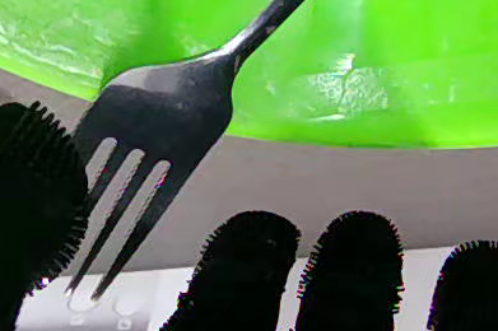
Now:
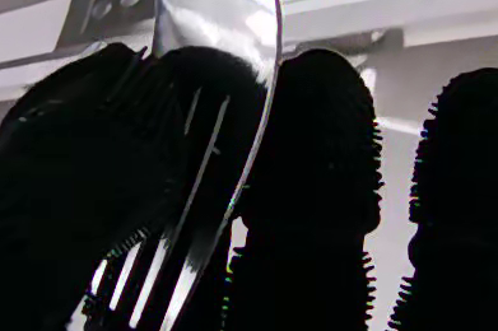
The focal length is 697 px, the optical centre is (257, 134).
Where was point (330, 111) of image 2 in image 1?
moved
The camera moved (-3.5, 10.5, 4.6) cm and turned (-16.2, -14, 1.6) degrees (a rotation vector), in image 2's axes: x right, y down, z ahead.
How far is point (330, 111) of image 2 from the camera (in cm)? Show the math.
Match in image 1: it moved, so can't triangulate
Depth by eye ≈ 11.5 cm
